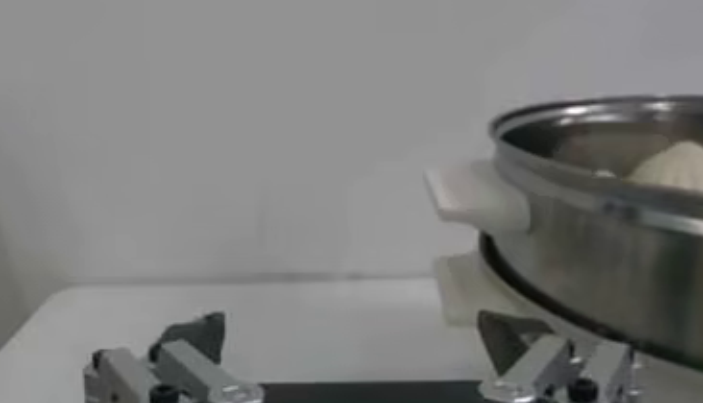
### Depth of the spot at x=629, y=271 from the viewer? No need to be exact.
27 cm

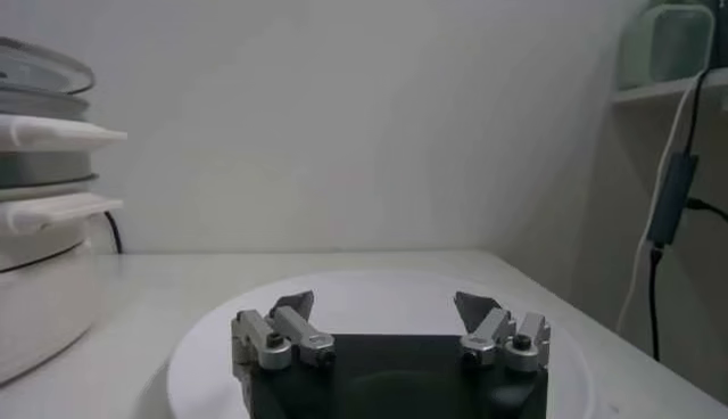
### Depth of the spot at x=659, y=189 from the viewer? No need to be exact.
50 cm

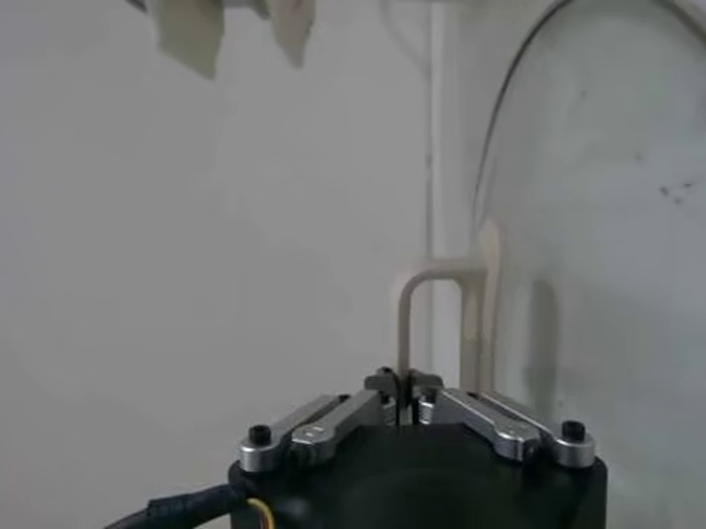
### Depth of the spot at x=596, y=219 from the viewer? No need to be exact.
18 cm

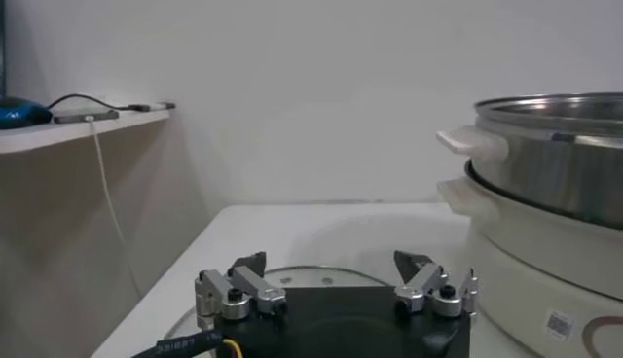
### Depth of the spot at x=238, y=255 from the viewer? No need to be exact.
50 cm

